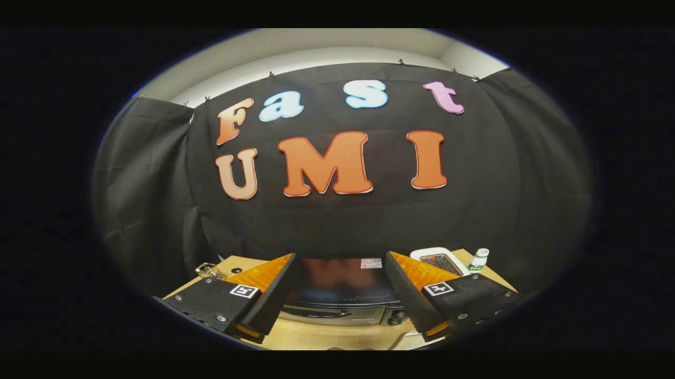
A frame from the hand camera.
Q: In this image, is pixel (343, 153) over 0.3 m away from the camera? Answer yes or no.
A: Yes
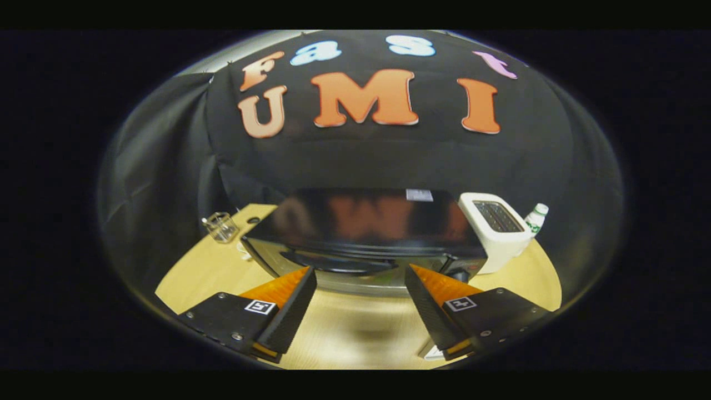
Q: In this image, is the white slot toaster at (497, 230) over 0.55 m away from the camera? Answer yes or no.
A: No
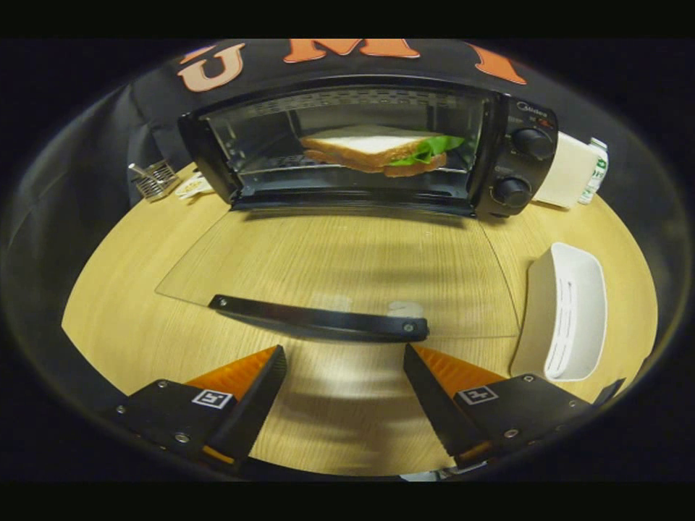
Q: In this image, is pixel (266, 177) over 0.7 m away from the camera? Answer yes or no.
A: No
